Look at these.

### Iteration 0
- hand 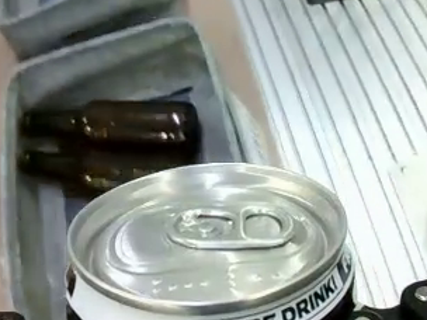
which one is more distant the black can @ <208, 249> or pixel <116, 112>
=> Pixel <116, 112>.

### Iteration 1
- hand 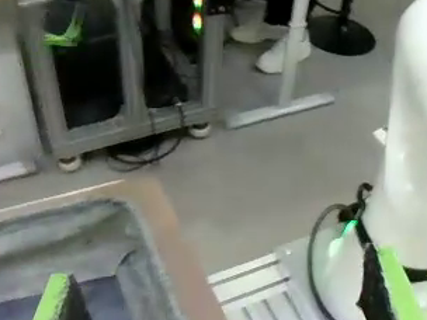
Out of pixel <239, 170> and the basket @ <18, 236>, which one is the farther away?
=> Pixel <239, 170>.
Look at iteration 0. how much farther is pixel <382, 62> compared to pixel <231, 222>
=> 58.7 centimetres.

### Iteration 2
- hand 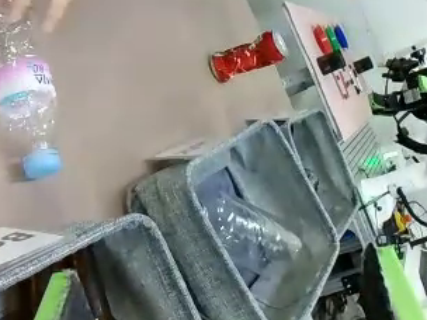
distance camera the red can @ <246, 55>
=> 81.4 centimetres.
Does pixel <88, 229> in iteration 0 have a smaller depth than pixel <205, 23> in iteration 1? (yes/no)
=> Yes.
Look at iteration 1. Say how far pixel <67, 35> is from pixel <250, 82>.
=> 178.6 centimetres.

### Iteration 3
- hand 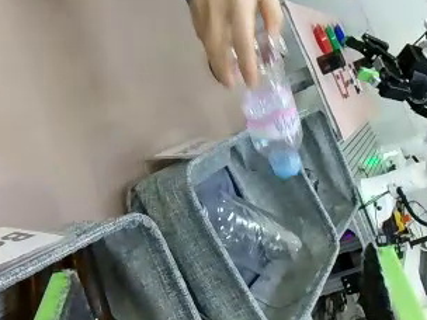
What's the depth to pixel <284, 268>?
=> 73.1 centimetres.
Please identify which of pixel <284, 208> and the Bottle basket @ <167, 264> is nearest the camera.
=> The Bottle basket @ <167, 264>.
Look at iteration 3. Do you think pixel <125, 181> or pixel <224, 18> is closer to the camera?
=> Pixel <224, 18>.
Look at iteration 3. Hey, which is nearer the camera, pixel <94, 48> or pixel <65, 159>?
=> Pixel <65, 159>.

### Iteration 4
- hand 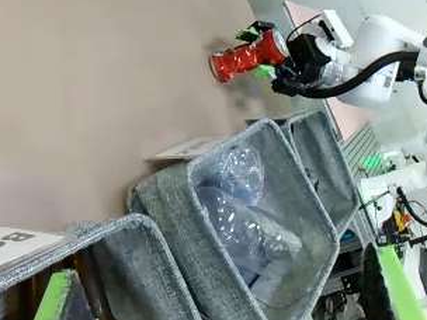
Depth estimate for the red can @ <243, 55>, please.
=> 81.8 centimetres.
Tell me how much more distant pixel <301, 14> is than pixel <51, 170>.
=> 157.5 centimetres.
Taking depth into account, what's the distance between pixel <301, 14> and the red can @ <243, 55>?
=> 132.3 centimetres.
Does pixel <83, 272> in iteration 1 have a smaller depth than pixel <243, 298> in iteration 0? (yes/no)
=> No.
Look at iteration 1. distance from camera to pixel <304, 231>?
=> 160.3 centimetres.
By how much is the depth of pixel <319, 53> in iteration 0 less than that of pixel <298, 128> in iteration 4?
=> 32.0 centimetres.
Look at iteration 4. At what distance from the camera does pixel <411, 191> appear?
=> 229.7 centimetres.
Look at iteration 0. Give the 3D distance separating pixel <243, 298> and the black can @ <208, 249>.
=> 1.8 centimetres.
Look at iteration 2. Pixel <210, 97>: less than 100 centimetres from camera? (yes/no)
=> Yes.
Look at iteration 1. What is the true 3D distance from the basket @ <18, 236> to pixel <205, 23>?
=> 119.9 centimetres.
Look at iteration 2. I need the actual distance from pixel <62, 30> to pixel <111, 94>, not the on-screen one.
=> 9.5 centimetres.
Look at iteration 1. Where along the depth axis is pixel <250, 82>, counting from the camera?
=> 208.8 centimetres.
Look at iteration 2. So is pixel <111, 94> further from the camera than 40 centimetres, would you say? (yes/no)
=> Yes.
